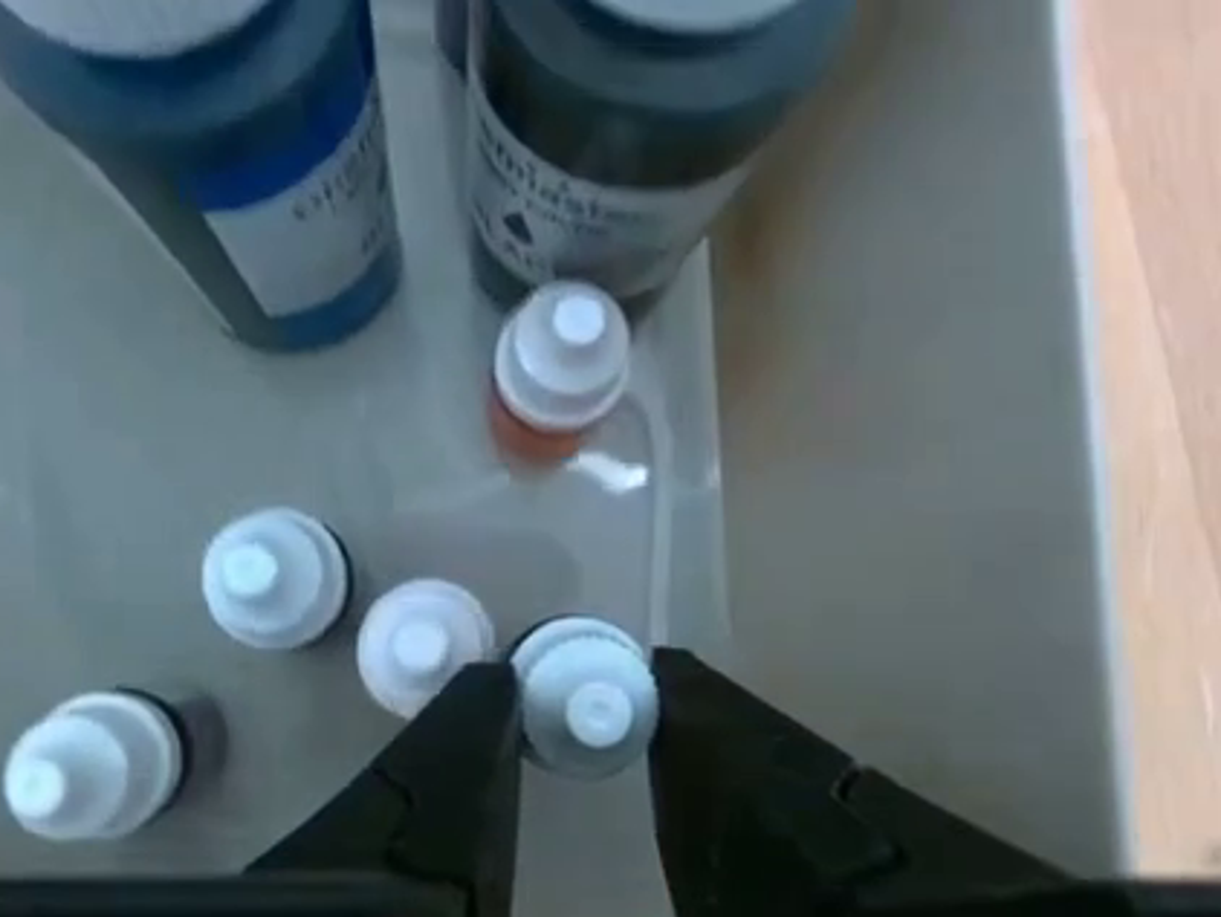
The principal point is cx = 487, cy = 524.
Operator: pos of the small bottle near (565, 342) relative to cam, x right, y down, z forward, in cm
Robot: (0.9, -2.1, 10.8)
